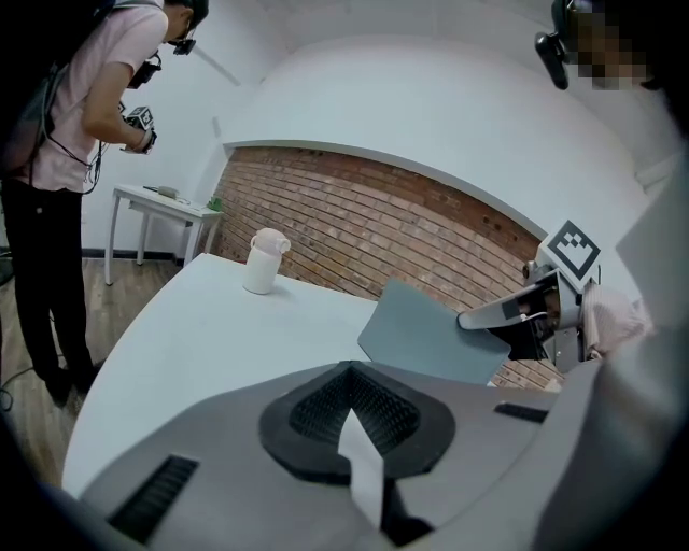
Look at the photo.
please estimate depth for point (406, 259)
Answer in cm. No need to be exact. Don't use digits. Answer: seventy-nine centimetres
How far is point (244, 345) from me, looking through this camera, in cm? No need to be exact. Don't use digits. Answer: nineteen centimetres
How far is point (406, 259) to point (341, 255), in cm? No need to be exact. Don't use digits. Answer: thirty-five centimetres
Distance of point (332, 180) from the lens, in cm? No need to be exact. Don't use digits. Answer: ninety-three centimetres
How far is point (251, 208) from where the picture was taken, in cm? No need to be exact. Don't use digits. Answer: one hundred sixteen centimetres
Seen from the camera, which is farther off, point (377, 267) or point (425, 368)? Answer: point (377, 267)
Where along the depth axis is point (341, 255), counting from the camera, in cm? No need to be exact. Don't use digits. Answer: ninety-one centimetres
